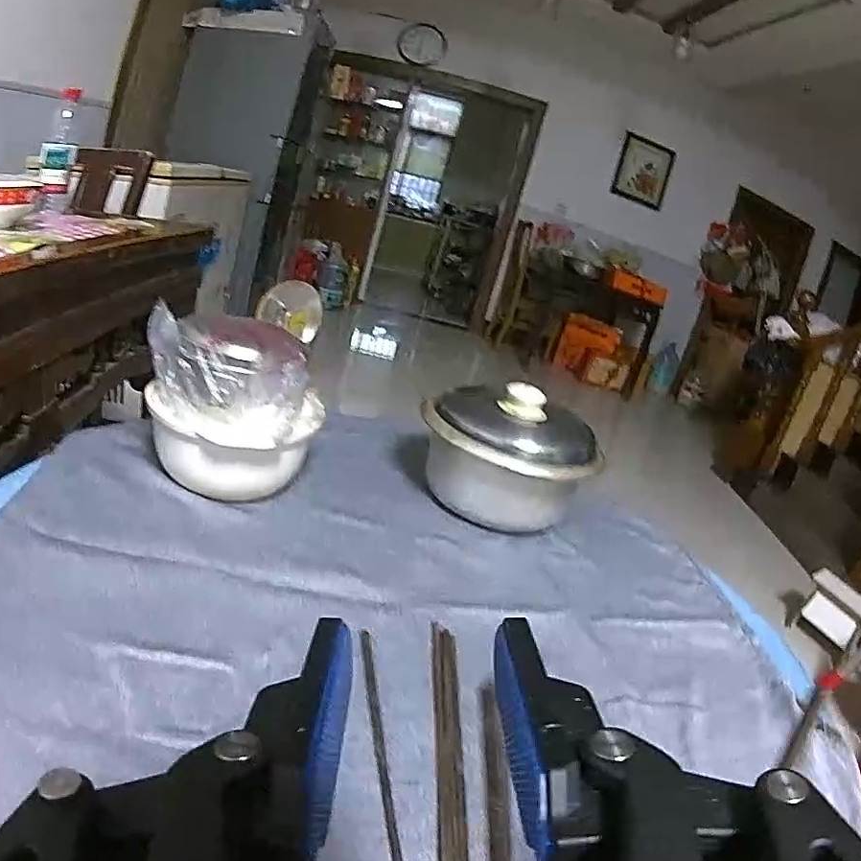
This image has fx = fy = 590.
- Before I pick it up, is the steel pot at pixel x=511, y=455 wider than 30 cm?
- No.
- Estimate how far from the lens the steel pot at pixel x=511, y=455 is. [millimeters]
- Approximately 586 mm.
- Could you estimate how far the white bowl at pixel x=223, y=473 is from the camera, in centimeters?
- It's about 52 cm away.
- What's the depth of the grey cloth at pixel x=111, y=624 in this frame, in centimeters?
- Around 37 cm.
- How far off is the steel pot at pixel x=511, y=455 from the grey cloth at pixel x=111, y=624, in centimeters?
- About 40 cm apart.
